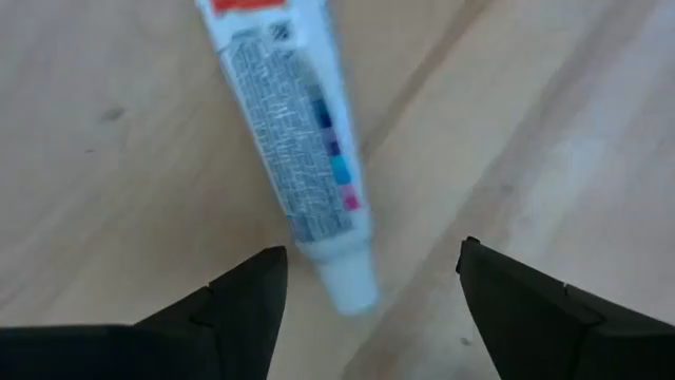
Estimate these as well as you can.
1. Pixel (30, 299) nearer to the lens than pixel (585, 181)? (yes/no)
Yes.
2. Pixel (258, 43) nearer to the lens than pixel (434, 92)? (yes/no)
Yes.
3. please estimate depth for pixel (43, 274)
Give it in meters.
0.096 m.
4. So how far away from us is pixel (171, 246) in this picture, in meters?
0.104 m.
